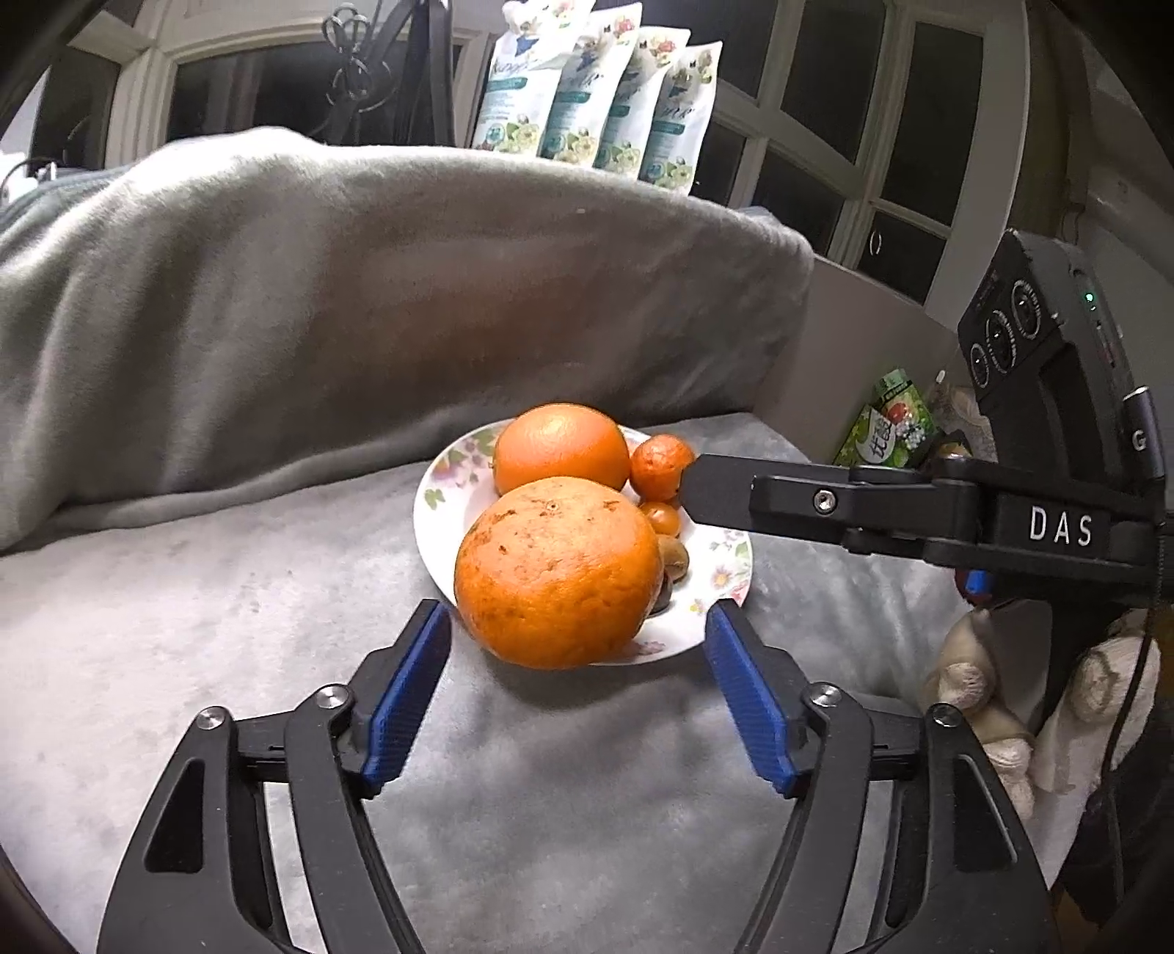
> Okay, so there's the floral white plate at (454, 492). Is the large rough orange at (560, 571) farther from the camera than that, or closer?
Options: closer | farther
closer
> With the gripper fingers opening to 4 cm, is the large rough orange at (560, 571) narrow enough to fit between them?
Options: Yes | No
No
> Destination is the large rough orange at (560, 571). Moving the tangerine at (658, 461) there: closer to the camera or farther from the camera?
Options: closer | farther
closer
> In the wrist camera image, does the blanket-covered backrest at (263, 312) need to be moved right or left to be at the large rough orange at (560, 571)?
Options: right | left
right
> Please state how far the floral white plate at (454, 492) has to travel left/right, up/down and forward/back, in directions relative to the camera, to get to the blanket-covered backrest at (263, 312).
Options: left 9 cm, then down 9 cm, then back 6 cm | left 9 cm, then up 9 cm, then back 6 cm | right 9 cm, then up 9 cm, then back 6 cm | right 9 cm, then down 9 cm, then back 6 cm
left 9 cm, then up 9 cm, then back 6 cm
> Which horizontal direction does the tangerine at (658, 461) take toward the floral white plate at (454, 492) in this image, right or left?
Options: right | left
left
